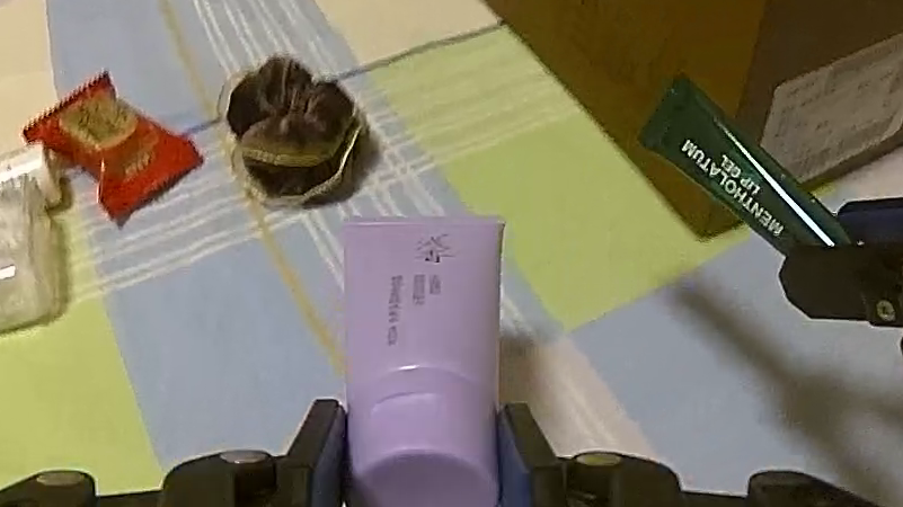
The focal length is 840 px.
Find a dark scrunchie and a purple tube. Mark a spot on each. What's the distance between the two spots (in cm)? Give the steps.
Dark scrunchie: at (291, 132), depth ~ 32.2 cm
Purple tube: at (424, 335), depth ~ 15.5 cm
Offset across the image ~ 7.5 cm
Depth offset = 32.2 - 15.5 = 16.7 cm
Total distance = sqrt(offset across the image**2 + depth offset**2) = sqrt(7.5**2 + 16.7**2) = 18.3 cm
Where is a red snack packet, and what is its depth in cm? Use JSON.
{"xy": [111, 154], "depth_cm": 33.1}
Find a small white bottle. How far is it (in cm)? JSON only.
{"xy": [9, 177], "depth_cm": 32.3}
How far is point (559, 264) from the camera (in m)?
0.315
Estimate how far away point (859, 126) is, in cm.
31.4
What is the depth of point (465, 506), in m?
0.132
